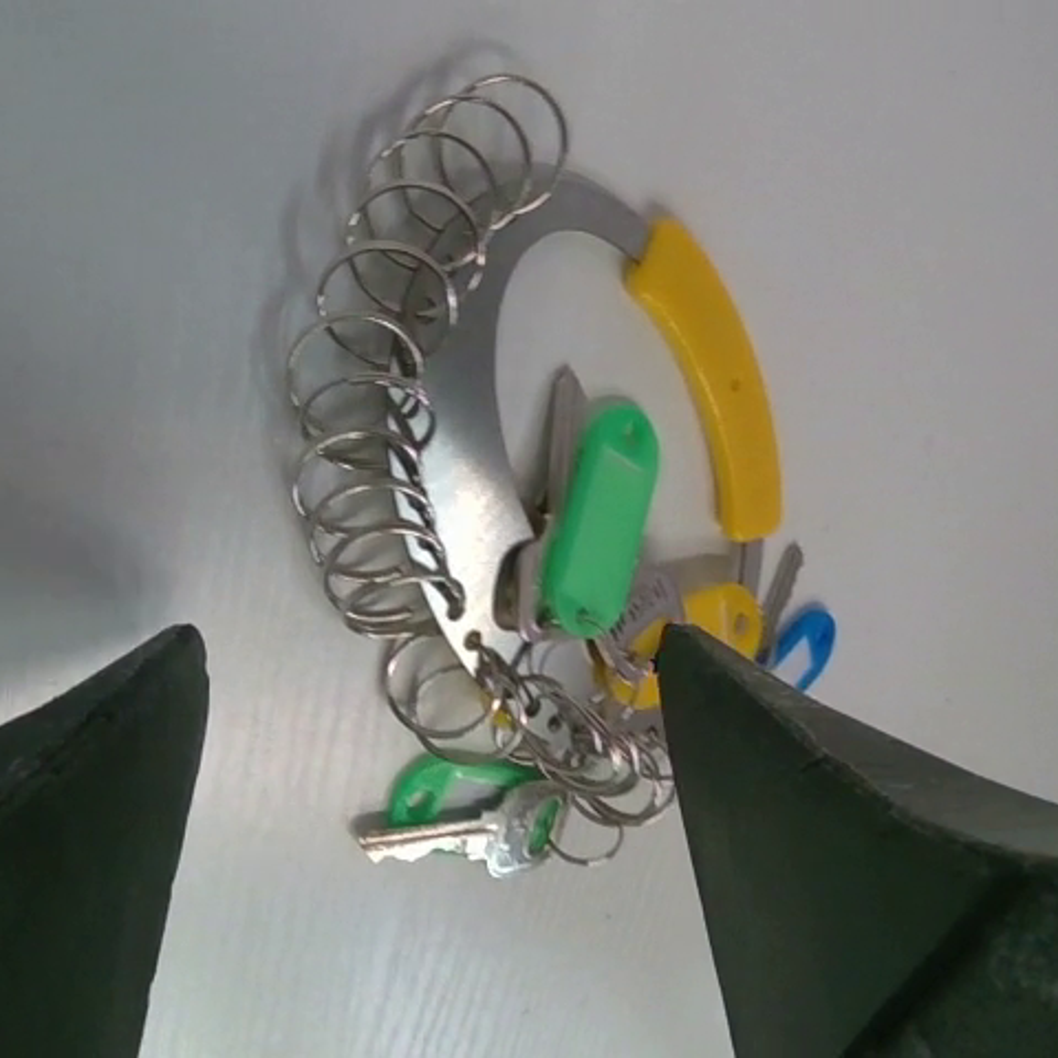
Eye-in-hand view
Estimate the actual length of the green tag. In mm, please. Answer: 48 mm.
